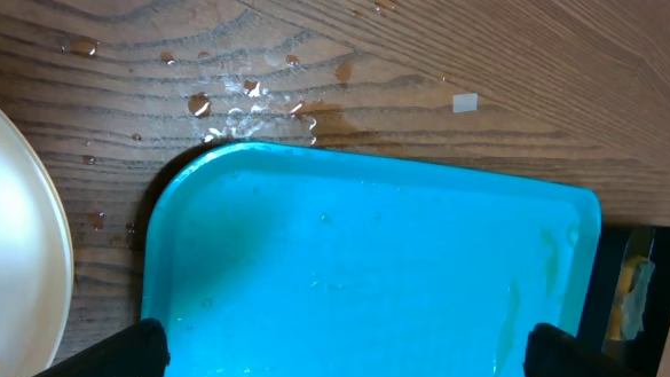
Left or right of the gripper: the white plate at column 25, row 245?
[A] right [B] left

B

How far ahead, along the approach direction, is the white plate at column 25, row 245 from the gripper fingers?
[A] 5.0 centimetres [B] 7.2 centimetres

A

